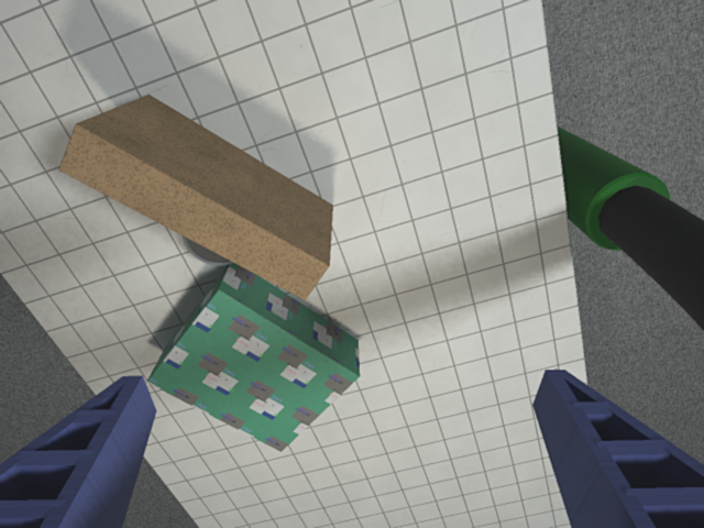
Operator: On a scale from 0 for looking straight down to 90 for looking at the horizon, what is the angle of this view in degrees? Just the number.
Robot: 28
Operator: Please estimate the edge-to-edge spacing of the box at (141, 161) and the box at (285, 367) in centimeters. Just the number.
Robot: 8.0
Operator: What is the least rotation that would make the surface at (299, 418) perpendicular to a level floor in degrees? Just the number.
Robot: 90
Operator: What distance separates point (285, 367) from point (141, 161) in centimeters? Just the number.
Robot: 28.2
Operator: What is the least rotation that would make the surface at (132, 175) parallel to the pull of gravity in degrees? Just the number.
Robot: 90
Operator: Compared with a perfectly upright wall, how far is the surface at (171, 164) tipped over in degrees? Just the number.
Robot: 0
